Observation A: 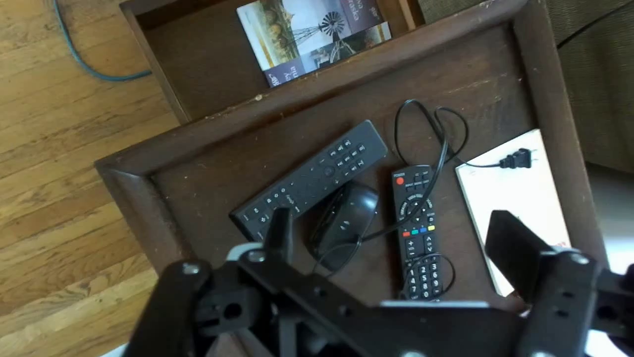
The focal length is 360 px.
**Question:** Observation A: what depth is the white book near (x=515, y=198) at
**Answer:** 47.2 centimeters

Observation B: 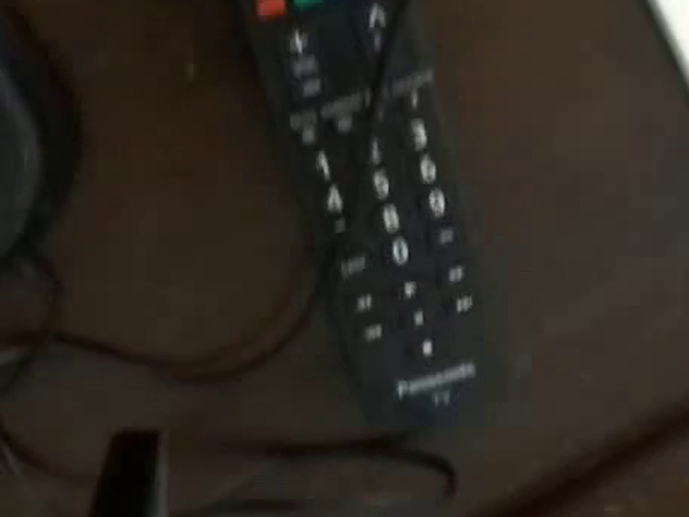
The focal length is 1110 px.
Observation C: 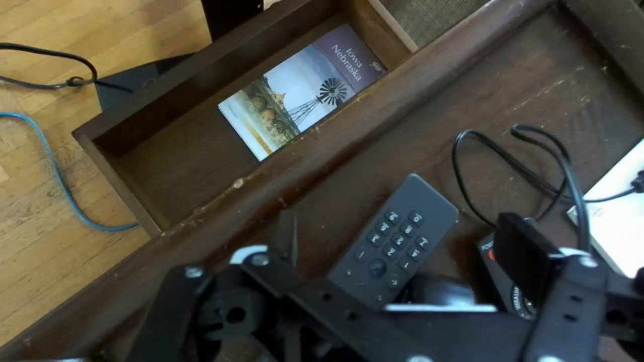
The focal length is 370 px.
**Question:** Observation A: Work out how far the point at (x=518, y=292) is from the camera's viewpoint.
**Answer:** 13.6 centimeters

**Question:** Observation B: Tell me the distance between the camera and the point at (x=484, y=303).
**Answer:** 35.0 centimeters

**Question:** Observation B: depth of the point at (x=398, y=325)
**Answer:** 35.0 centimeters

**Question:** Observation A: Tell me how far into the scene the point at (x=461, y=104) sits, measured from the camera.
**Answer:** 44.0 centimeters

